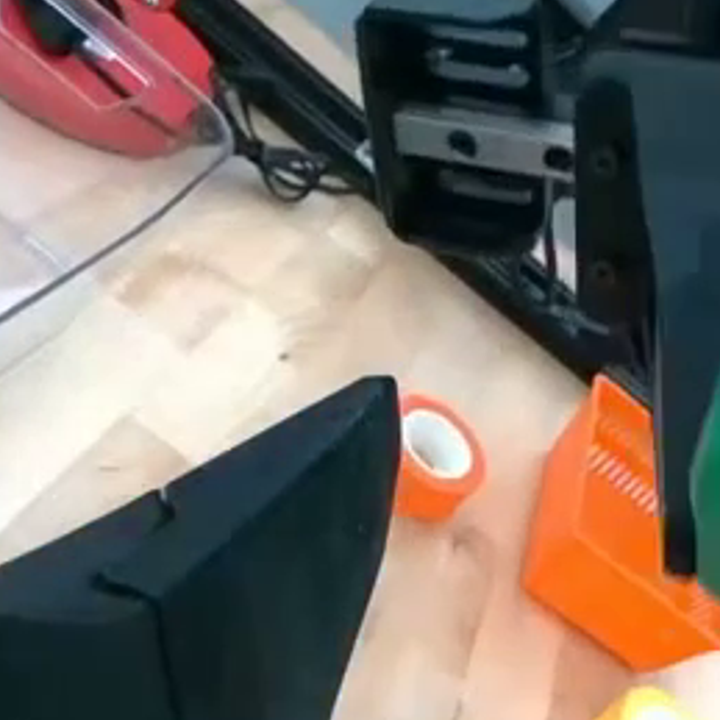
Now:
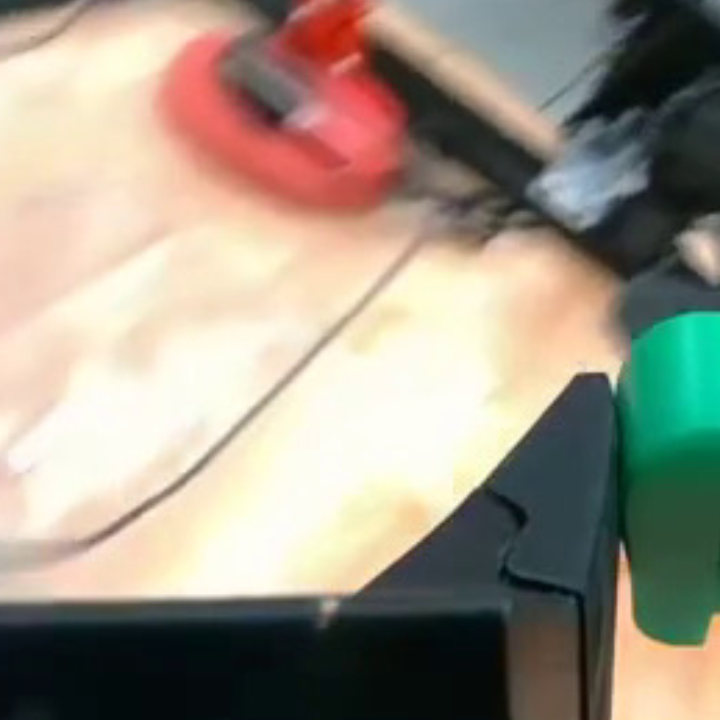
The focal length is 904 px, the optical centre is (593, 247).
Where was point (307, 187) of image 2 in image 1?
[86, 118]
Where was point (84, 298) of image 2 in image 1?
out of view
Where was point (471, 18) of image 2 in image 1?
out of view
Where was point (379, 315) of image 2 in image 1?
[156, 264]
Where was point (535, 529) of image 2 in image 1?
on the gripper
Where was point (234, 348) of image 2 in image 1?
out of view
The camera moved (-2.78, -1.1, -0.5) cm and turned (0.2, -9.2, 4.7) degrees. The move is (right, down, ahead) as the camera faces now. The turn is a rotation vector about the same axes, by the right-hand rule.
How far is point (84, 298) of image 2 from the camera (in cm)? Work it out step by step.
Same point in image 1: out of view, so can't triangulate
Estimated depth ≈ 37.6 cm
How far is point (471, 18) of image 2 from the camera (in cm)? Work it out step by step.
Same point in image 1: out of view, so can't triangulate
Estimated depth ≈ 307.9 cm
